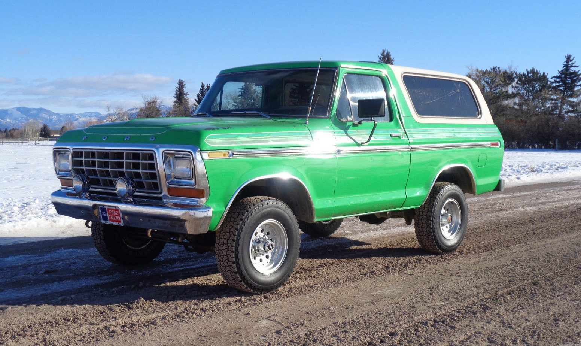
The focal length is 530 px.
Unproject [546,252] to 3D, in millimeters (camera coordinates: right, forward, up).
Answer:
(3115, 6387, -963)

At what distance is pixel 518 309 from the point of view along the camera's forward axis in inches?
170

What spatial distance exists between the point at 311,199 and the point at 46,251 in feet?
11.8

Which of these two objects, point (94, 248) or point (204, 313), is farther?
point (94, 248)

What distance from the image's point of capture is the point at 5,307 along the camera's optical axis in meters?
4.34

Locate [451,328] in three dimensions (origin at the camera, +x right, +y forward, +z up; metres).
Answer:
(1.19, 3.87, -1.15)

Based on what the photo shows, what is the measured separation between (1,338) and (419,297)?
330cm

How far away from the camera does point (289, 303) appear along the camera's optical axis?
447 centimetres

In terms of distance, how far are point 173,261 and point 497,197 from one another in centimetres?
815

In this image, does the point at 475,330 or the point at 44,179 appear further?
the point at 44,179

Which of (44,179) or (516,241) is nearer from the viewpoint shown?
(516,241)

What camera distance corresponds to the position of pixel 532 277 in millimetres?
5285

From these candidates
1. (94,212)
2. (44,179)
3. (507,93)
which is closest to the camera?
(94,212)

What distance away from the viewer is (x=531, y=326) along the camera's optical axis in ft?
12.9

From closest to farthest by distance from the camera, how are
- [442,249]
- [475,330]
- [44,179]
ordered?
[475,330] < [442,249] < [44,179]

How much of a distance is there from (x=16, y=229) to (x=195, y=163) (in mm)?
4969

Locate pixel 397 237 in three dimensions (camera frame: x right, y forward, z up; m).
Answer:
(1.52, 7.49, -0.93)

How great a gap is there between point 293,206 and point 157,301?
156cm

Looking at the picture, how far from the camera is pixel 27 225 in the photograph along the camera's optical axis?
7879 mm

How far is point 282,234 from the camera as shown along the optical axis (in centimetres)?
483

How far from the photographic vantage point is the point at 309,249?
6.80 m

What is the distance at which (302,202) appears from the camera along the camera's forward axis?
5043mm

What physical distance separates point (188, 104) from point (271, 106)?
25270 mm
